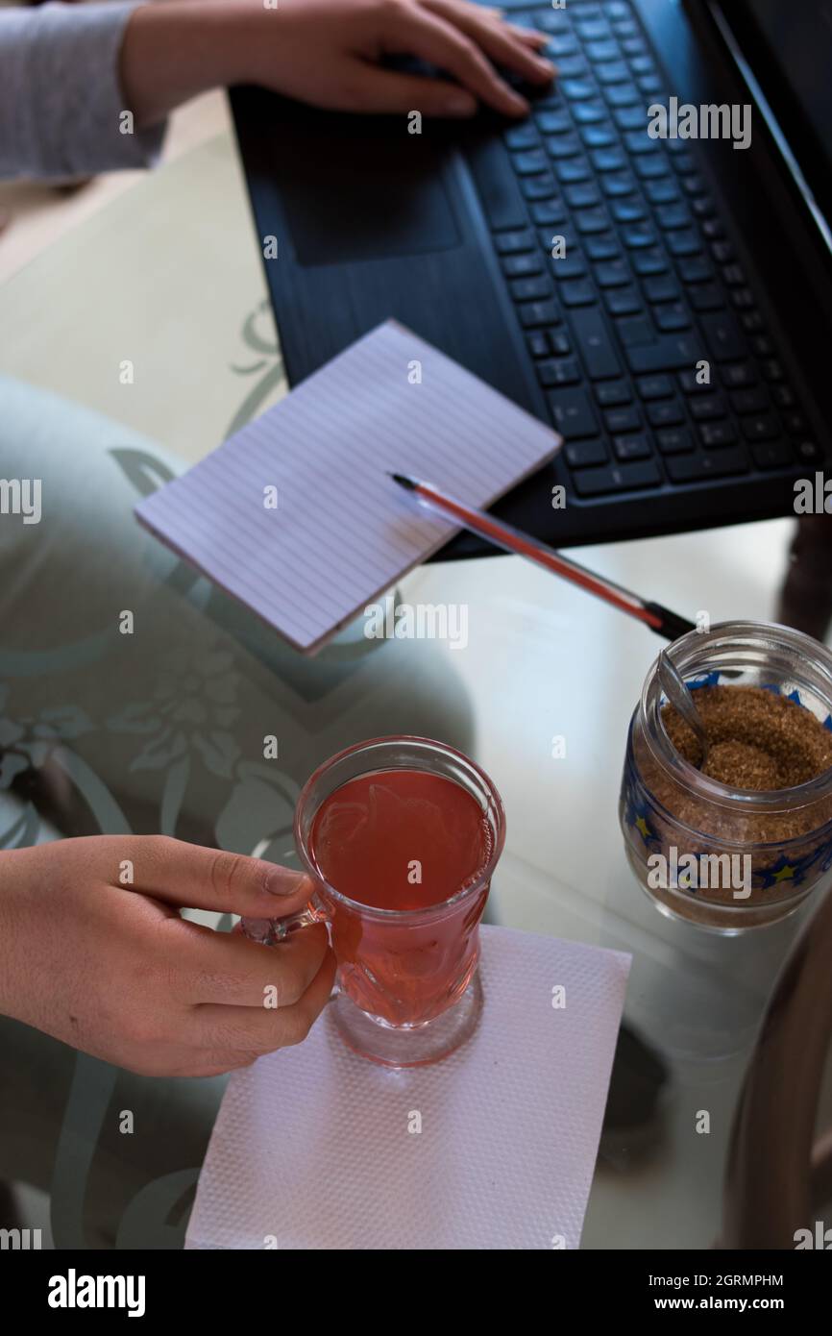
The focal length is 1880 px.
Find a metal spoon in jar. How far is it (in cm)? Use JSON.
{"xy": [683, 702], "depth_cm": 67.8}
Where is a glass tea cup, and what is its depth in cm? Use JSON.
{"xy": [397, 944], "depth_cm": 65.4}
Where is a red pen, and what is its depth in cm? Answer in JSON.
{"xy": [548, 558], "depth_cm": 77.9}
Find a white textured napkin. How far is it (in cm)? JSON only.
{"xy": [466, 1108], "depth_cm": 68.1}
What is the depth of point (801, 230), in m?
0.88
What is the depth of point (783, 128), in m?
0.89
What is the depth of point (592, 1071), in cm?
68.8
